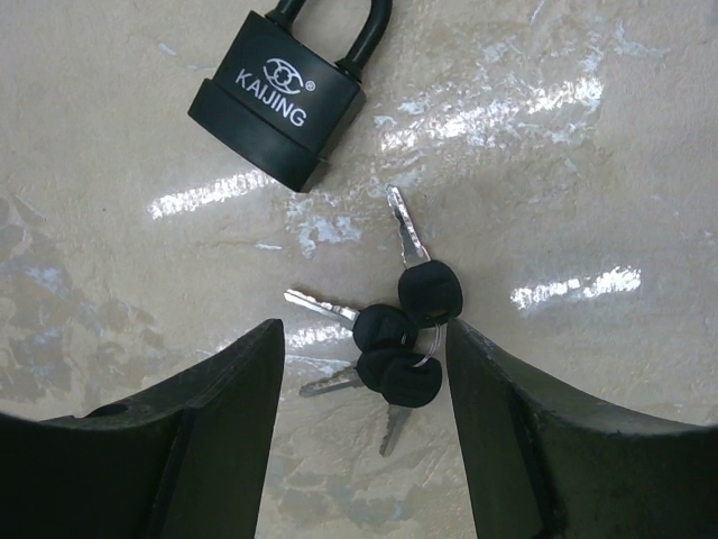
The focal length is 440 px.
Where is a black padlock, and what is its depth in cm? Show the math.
Location: (277, 103)
Edges: (242, 28), (360, 107)
Size in pixels = sqrt((360 - 242)^2 + (107 - 28)^2) = 142 px
Real size: about 5.3 cm
Distance from the camera = focal length * real size / size in pixels = 440 * 5.3 / 142 = 16.4 cm
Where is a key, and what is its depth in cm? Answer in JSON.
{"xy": [379, 326], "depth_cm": 19.8}
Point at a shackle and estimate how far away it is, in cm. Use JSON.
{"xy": [367, 39], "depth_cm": 16.7}
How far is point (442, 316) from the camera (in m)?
0.190
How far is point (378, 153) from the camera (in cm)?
18.9
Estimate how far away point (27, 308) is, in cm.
24.5
